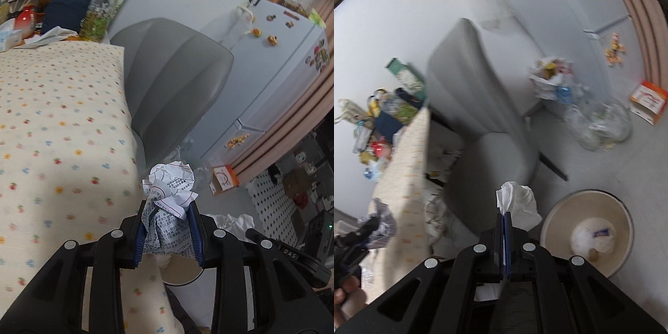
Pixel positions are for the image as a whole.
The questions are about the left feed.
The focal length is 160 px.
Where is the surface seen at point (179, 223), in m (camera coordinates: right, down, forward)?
(0.009, 0.041, 0.109)

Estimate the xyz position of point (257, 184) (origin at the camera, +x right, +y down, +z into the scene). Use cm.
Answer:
(109.4, 21.9, 168.3)

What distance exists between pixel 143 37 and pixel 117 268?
0.666 metres

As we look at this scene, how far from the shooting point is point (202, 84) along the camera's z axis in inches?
15.95

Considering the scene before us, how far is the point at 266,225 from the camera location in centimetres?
137.6

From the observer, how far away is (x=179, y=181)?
0.128 meters

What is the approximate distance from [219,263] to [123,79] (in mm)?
359

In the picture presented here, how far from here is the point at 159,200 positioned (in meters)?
0.108

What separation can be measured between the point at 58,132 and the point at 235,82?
3.195 feet

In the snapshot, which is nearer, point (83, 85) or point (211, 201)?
point (83, 85)

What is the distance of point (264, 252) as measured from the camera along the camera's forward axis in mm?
58

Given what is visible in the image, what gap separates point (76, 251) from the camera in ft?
0.201

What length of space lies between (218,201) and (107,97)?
1.214 m

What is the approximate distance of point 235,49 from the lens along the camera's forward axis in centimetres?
72.5

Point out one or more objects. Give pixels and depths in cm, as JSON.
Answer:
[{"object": "fridge", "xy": [277, 77], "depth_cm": 57.5}, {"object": "dotted tablecloth table", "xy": [39, 128], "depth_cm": 13.8}]

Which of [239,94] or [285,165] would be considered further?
[285,165]

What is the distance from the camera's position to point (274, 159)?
42.05 inches

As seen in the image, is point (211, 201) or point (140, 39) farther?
point (211, 201)
